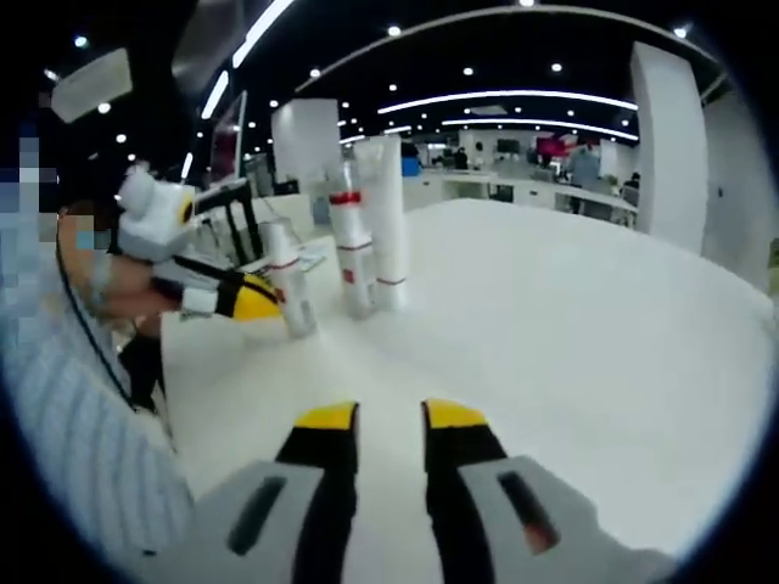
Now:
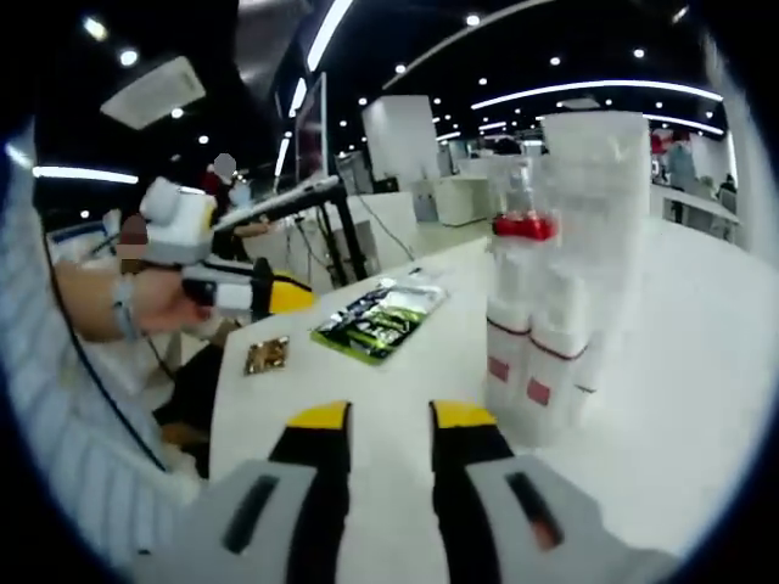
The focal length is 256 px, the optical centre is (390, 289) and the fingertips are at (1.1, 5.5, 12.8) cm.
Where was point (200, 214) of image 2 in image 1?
[175, 208]
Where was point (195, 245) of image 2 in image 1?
[167, 241]
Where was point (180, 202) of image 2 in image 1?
[156, 194]
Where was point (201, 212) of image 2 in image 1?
[177, 205]
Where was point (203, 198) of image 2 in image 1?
[181, 191]
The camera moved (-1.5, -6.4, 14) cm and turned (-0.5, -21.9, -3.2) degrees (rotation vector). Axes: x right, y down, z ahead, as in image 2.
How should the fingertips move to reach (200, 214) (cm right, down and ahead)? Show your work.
In image 1: (175, 208)
Lens distortion: too large to triangulate
Estimated depth ≈ 17.5 cm
Right of the camera ≈ -17.0 cm
Down from the camera ≈ -6.7 cm
From the fingertips = (right, down, depth) - fingertips = (-17.0, -6.7, 17.5) - (1.1, 5.5, 12.8) = (-18.1, -12.2, 4.7) cm
Is that point where the fingertips would close? no
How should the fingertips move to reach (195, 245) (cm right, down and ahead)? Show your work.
In image 1: (167, 241)
Lens distortion: too large to triangulate
Estimated depth ≈ 17.5 cm
Right of the camera ≈ -17.2 cm
Down from the camera ≈ -3.9 cm
From the fingertips = (right, down, depth) - fingertips = (-17.2, -3.9, 17.5) - (1.1, 5.5, 12.8) = (-18.3, -9.4, 4.7) cm
Is that point where the fingertips would close? no
